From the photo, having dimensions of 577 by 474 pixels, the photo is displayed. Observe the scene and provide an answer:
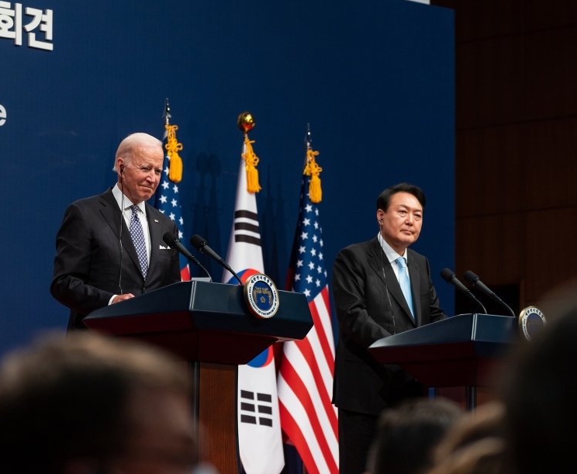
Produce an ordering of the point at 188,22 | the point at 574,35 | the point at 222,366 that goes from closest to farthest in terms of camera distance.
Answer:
the point at 222,366 → the point at 188,22 → the point at 574,35

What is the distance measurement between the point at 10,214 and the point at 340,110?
331 cm

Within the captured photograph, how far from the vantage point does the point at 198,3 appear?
12156mm

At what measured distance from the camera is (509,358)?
120 centimetres

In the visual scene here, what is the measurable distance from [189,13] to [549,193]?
24.2 ft

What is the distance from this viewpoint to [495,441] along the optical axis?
146 cm

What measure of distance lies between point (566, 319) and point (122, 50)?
1042cm

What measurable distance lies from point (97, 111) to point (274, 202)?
1703 millimetres

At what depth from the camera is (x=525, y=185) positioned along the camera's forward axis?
19.1 metres

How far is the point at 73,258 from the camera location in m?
8.13

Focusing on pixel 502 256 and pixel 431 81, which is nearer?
pixel 431 81

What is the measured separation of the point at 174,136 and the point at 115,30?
2.34ft

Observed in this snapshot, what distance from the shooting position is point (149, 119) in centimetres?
1152

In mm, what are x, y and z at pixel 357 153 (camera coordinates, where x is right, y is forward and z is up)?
(423, 13187, 510)

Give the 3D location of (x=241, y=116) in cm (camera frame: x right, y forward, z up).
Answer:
(-25, 1170, 65)

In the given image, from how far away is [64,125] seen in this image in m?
10.9

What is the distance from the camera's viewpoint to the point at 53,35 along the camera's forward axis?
10.9 meters

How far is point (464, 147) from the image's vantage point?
65.2 feet

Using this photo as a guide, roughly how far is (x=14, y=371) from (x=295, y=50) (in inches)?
456

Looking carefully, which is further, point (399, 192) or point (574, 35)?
point (574, 35)

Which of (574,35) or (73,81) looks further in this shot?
(574,35)

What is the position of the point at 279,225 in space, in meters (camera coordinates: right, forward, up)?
(-0.05, 12.51, 0.07)

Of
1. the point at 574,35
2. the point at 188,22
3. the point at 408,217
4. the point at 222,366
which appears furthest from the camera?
the point at 574,35
